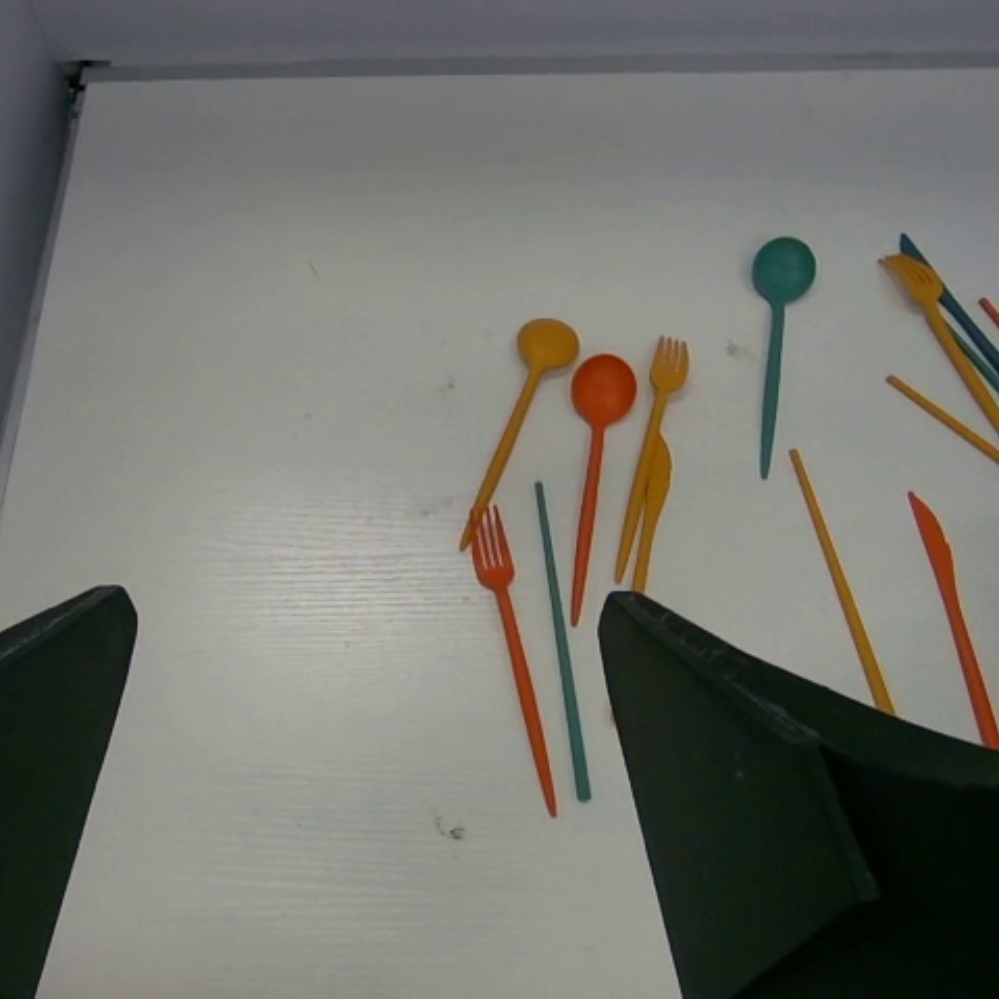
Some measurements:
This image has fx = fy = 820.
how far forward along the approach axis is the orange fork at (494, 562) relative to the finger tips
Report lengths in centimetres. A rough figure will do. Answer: 20 cm
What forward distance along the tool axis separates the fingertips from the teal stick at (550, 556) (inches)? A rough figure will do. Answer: 8 in
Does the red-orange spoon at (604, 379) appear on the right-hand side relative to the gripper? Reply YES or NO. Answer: YES
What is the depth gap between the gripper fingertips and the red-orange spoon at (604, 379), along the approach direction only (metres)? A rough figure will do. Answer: 0.31 m
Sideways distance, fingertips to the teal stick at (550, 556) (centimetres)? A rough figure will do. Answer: right by 10 cm
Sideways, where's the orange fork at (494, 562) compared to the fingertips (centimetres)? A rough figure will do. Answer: right by 6 cm
